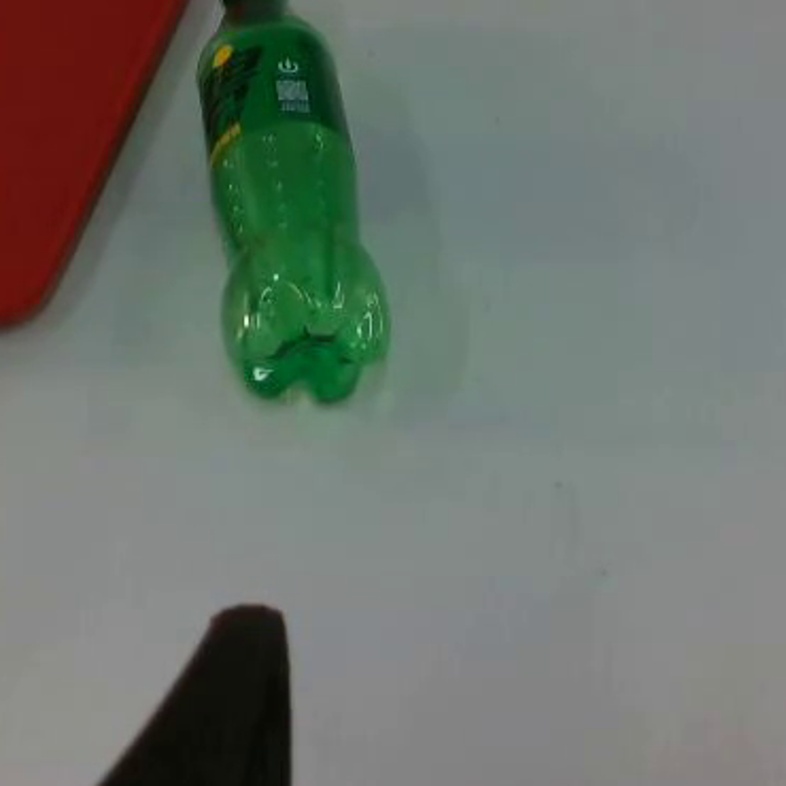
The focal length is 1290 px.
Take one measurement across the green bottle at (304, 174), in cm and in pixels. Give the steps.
True span ≈ 5.7 cm
Edges: (213, 184), (356, 169)
Span in the image = √((356 − 213)² + (184 − 169)²) = 144 px
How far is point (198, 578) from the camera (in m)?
0.440
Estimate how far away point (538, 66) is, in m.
0.614
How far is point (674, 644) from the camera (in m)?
0.422
